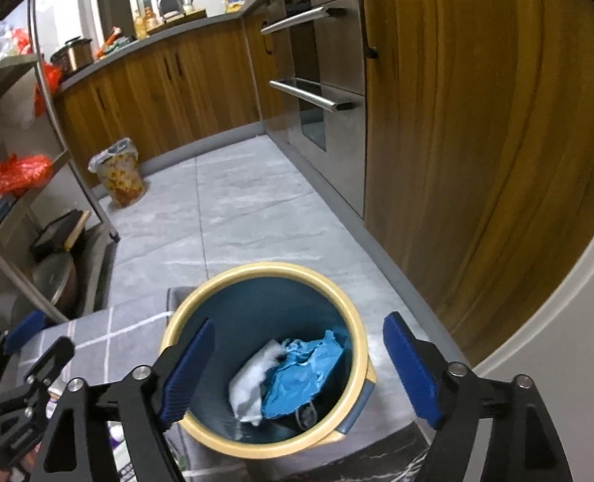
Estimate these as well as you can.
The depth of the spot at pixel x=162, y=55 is 0.942 m.
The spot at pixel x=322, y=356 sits 0.316 m from the camera.
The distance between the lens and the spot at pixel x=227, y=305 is 0.376 m.
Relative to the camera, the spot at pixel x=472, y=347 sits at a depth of 0.340 m.
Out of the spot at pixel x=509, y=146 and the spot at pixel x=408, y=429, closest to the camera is the spot at pixel x=509, y=146.
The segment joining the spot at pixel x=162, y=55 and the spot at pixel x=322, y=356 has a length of 1.477 m.
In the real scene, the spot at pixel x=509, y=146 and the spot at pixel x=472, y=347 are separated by 0.329 m, point to point.
